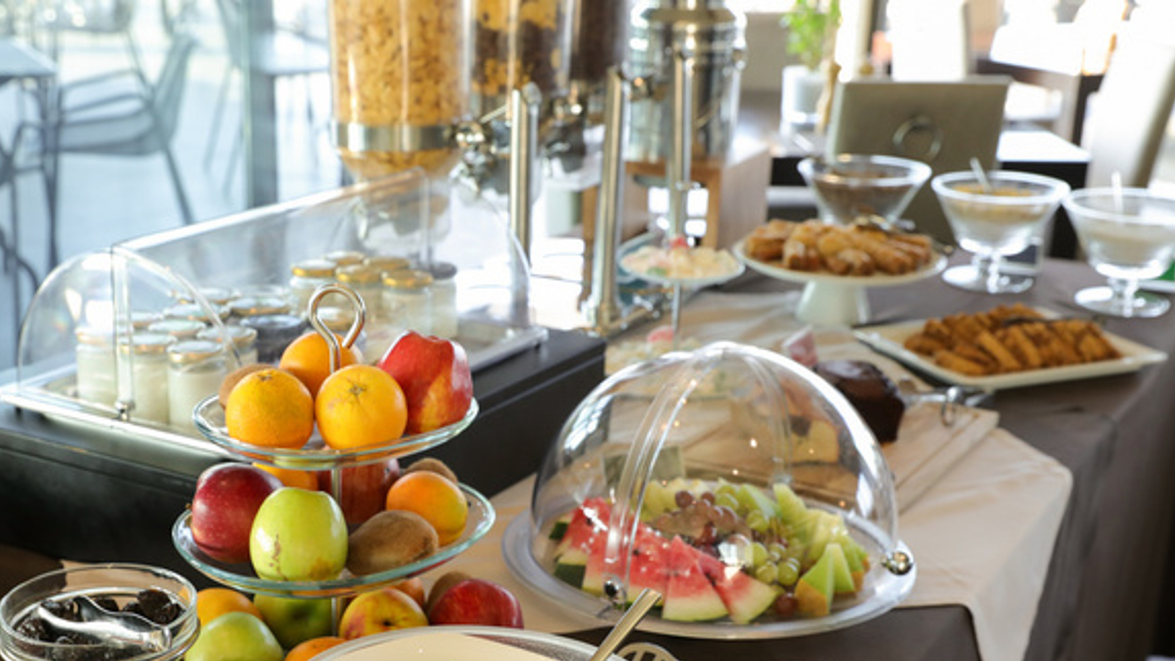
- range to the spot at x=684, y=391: 186 cm.
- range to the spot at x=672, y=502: 180 cm.
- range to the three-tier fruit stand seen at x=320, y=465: 150 cm.
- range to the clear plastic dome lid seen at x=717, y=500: 180 cm.
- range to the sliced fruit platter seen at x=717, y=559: 175 cm.
